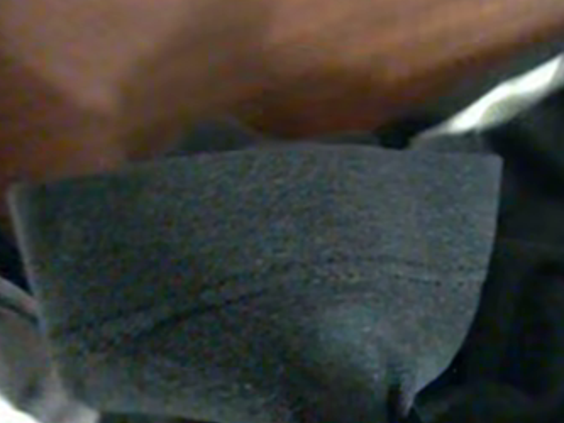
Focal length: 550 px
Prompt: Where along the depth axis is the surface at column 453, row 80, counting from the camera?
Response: 14.5 cm

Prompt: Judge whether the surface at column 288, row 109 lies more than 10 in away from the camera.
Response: no

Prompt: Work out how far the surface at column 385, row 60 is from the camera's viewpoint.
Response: 14.7 cm

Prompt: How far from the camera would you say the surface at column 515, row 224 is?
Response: 13.4 cm

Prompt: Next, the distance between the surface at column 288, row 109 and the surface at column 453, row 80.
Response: 4.6 cm

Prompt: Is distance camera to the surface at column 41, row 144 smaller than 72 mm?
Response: no

